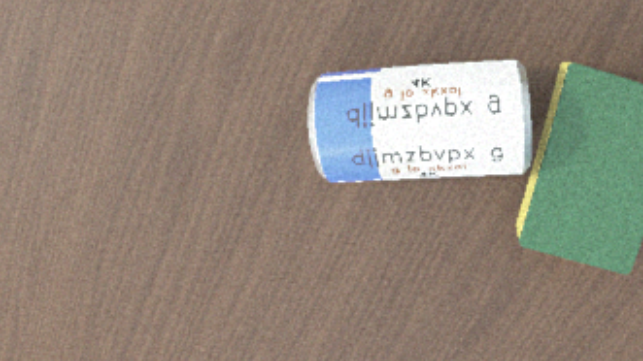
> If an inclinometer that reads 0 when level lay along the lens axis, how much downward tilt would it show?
71 deg
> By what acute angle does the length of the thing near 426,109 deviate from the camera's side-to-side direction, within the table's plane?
6 deg
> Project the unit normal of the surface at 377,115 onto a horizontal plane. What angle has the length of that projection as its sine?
15 deg
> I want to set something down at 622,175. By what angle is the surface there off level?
0 deg
